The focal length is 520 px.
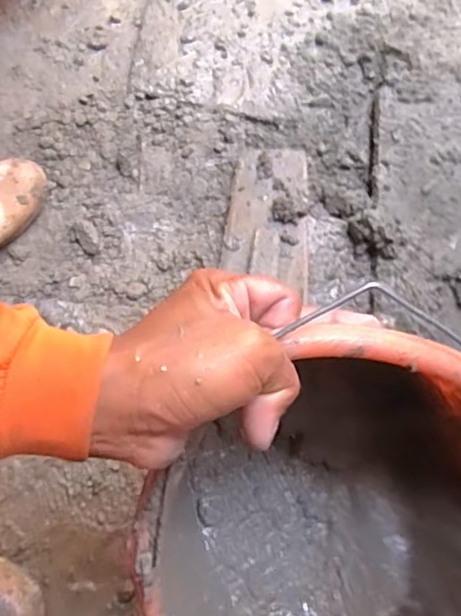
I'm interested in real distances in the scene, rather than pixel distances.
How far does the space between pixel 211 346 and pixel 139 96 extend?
578 millimetres

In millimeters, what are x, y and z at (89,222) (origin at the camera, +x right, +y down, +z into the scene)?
(-180, -110, 627)

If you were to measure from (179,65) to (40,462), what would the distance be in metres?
0.550

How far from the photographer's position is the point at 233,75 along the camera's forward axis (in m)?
0.713

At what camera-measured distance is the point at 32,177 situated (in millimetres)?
586

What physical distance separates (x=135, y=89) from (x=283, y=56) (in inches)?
8.72

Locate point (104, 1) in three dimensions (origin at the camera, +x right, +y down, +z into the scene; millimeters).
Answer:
(-197, -487, 727)

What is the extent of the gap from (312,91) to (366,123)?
8.6 cm

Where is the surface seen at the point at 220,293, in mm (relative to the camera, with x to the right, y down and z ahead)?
(-7, -10, 261)

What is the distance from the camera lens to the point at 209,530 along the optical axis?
401 mm

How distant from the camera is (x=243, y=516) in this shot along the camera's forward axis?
41.0 centimetres

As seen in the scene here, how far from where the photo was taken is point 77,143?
65.9 cm

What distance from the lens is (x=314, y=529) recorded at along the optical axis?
0.418 m

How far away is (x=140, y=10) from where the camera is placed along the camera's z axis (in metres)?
0.728

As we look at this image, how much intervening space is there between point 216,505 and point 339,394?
0.119 metres

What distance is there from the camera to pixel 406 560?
39.4 centimetres

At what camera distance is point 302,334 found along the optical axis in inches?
10.55
